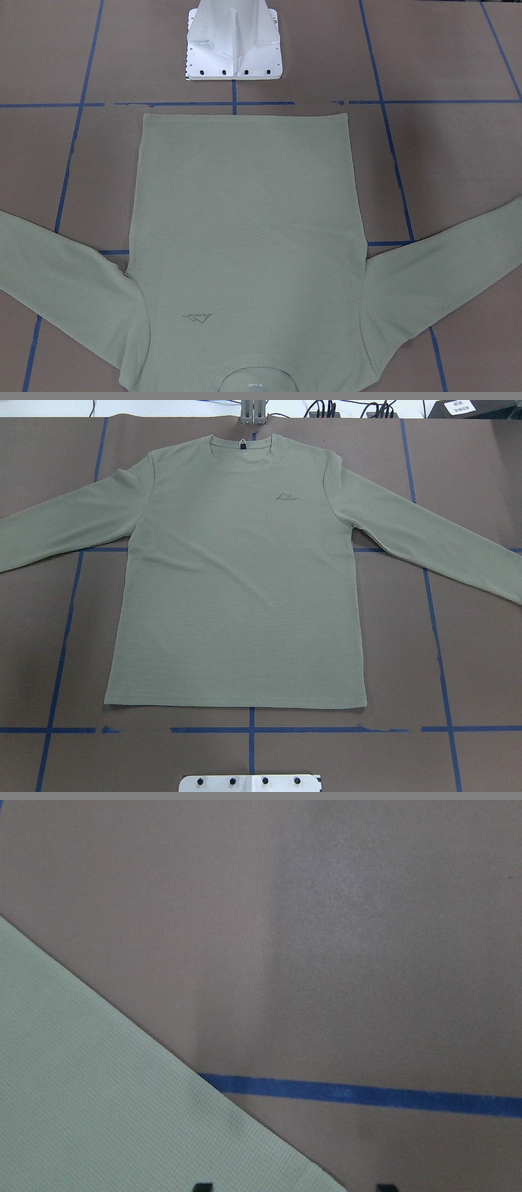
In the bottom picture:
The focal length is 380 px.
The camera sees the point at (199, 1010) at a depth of 0.23 m.
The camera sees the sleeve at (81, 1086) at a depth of 0.23 m.
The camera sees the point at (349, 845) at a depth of 0.24 m.
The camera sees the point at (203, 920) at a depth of 0.25 m.
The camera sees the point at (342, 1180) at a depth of 0.20 m.
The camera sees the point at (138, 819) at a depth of 0.27 m.
